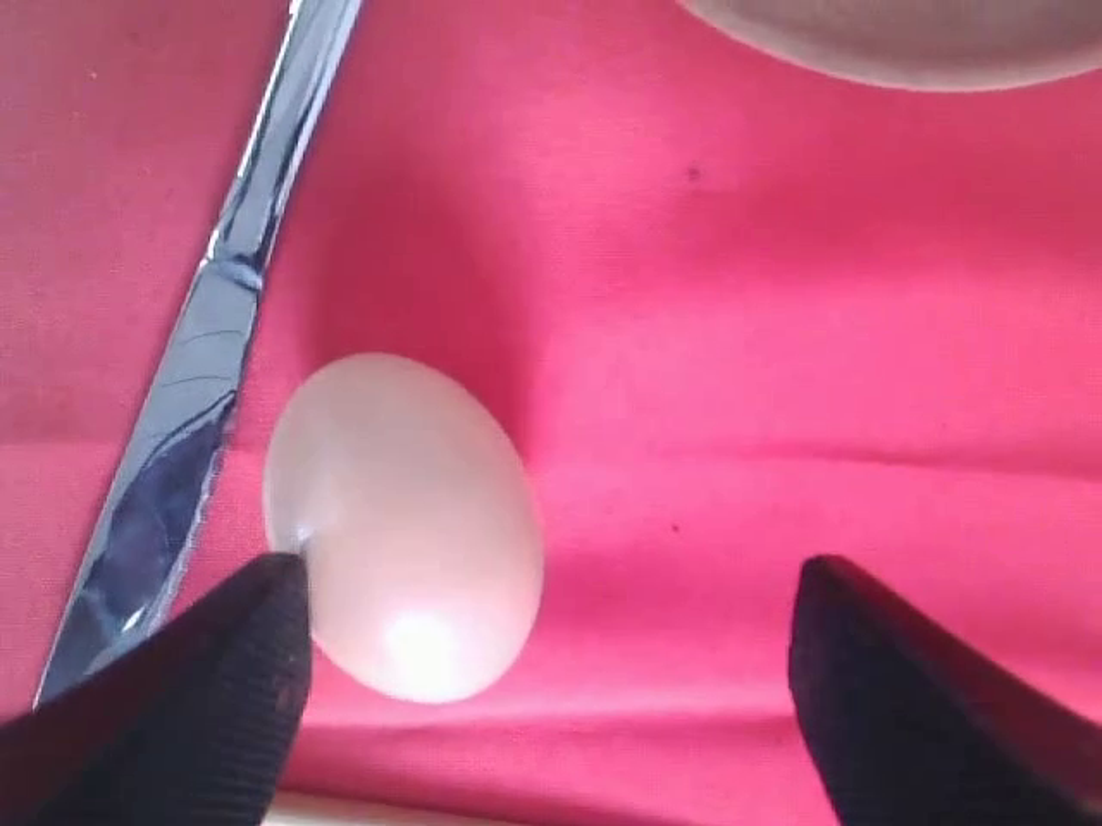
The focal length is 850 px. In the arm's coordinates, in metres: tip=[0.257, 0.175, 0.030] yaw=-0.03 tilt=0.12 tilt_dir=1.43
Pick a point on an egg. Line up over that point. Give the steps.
Egg: pixel (403, 527)
Spot straight below the gripper: (552, 545)
Gap right in the image ≈ -0.023 m
Gap up in the image ≈ 0.009 m
Image right, in the arm's axes = (cos(yaw), sin(yaw)) = (cos(-0.03), sin(-0.03)) = (1.000, -0.030)
Image up, in the arm's axes = (-sin(yaw), cos(yaw)) = (0.030, 1.000)
Move = gap right × image right + gap up × image up = -0.023 × (1.000, -0.030) + 0.009 × (0.030, 1.000) = (-0.023, 0.010) m
Target = tip + move = (0.257, 0.175) + (-0.023, 0.010) = (0.234, 0.185) m
Length of the move = √((-0.023)² + 0.010²) = 0.025 m
Lined up already (within 0.02 m)? 0.025 ≥ 0.02, so no
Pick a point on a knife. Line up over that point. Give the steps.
Knife: pixel (207, 362)
Spot straight below the gripper: (552, 545)
Gap right in the image ≈ -0.062 m
Gap up in the image ≈ 0.026 m
Image right, in the arm's axes = (cos(yaw), sin(yaw)) = (cos(-0.03), sin(-0.03)) = (1.000, -0.030)
Image up, in the arm's axes = (-sin(yaw), cos(yaw)) = (0.030, 1.000)
Move = gap right × image right + gap up × image up = -0.062 × (1.000, -0.030) + 0.026 × (0.030, 1.000) = (-0.061, 0.028) m
Target = tip + move = (0.257, 0.175) + (-0.061, 0.028) = (0.196, 0.203) m
Length of the move = √((-0.061)² + 0.028²) = 0.067 m
Lined up already (within 0.02 m)? 0.067 ≥ 0.02, so no
